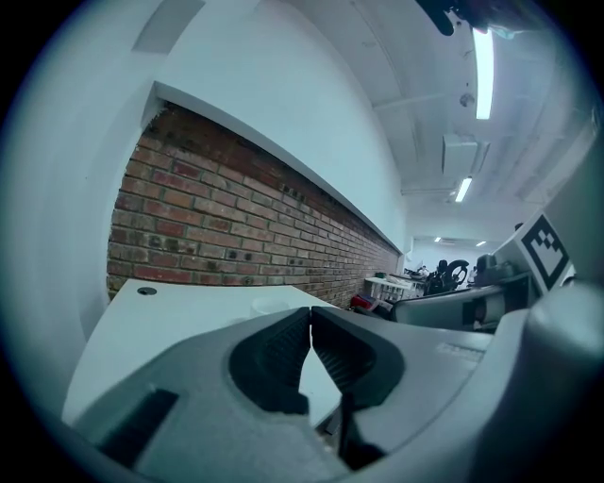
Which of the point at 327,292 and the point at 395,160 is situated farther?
the point at 395,160

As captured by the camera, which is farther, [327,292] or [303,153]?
[327,292]

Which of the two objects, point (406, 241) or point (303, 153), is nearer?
point (303, 153)

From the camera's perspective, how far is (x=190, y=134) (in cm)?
40.6

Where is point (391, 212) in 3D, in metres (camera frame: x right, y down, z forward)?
(1.450, -0.475, 2.145)

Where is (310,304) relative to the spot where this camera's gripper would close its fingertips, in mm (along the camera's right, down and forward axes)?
(18, 240, 517)

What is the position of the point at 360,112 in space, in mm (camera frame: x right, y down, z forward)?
(595, -1375, 1157)

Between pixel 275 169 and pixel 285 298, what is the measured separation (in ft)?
2.217

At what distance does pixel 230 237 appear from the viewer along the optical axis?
1.962ft

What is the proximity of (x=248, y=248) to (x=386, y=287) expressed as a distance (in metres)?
1.920

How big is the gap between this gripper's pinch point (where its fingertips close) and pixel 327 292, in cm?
116.6

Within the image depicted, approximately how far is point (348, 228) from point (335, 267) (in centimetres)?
41.2

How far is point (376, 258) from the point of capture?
2163 mm

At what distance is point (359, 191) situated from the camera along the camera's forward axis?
3.835ft

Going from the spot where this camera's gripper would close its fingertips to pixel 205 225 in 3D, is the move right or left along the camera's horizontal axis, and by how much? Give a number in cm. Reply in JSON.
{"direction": "left", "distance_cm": 41.3}

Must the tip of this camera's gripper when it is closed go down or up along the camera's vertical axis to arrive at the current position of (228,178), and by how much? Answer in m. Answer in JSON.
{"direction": "up", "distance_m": 0.331}

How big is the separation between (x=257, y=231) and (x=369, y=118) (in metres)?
1.935

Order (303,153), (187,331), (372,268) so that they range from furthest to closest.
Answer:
(372,268) → (303,153) → (187,331)

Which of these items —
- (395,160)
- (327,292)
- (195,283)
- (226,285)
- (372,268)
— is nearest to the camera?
(195,283)

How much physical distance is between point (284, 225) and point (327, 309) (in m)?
0.737

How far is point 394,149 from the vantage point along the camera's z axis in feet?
7.033

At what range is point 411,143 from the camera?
1.843 meters

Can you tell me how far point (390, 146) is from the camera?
2.107 m

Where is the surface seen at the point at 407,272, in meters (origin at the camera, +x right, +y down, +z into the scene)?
(3.489, 1.057, 4.171)

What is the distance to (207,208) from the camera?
51.4 cm

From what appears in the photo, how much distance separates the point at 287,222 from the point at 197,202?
474 mm

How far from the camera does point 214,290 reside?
52.3 centimetres
